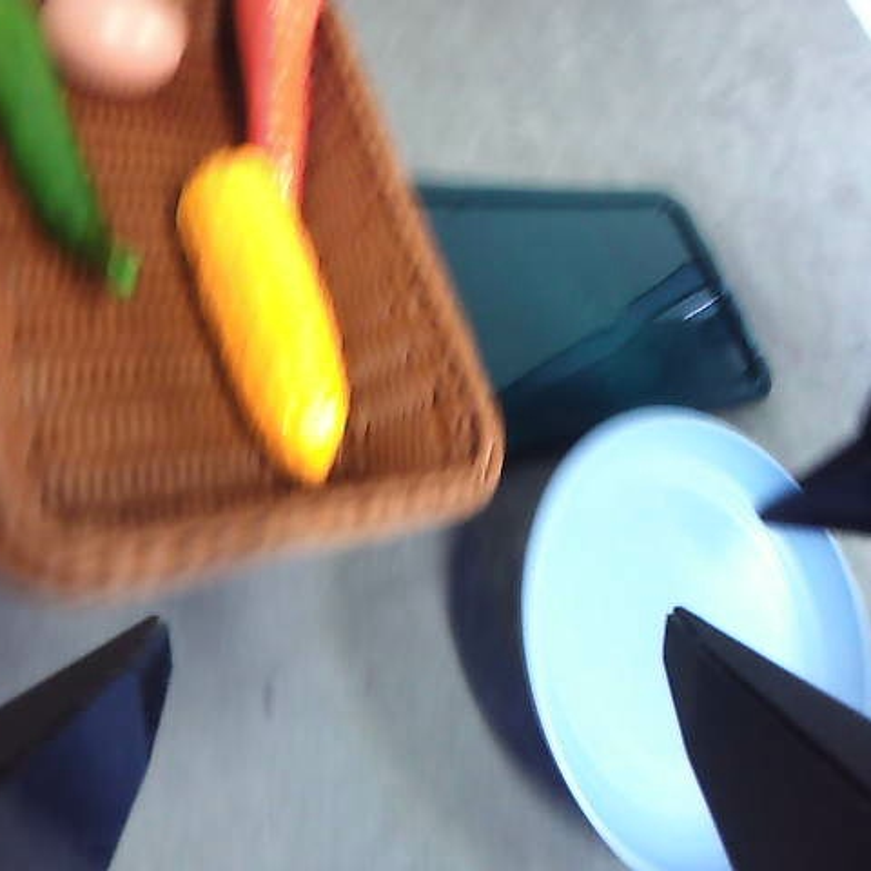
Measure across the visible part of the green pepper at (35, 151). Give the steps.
Physical span ≈ 2.8 cm
Endpoints: (11, 161), (77, 136)
Span in the image = √((77 − 11)² + (161 − 136)²) = 71 px
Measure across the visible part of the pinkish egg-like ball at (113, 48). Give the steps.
Physical span ≈ 5.8 cm
Endpoints: (53, 48), (185, 48)
Span in the image = 185 − 53 = 132 px
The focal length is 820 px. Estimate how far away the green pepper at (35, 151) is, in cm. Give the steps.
Depth = focal length × physical span ÷ span in the image = 820 × 2.8 ÷ 71 = 32.3 cm
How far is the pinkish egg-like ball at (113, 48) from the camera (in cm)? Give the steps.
Depth = focal length × physical span ÷ span in the image = 820 × 5.8 ÷ 132 = 36.0 cm
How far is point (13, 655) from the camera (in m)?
0.27
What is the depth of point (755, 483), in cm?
45.7
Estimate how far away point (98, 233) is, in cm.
31.2
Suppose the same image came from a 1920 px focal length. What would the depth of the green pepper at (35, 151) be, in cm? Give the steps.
Depth = focal length × physical span ÷ span in the image = 1920 × 2.8 ÷ 71 = 75.7 cm
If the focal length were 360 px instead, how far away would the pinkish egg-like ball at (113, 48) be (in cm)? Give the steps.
Depth = focal length × physical span ÷ span in the image = 360 × 5.8 ÷ 132 = 15.8 cm
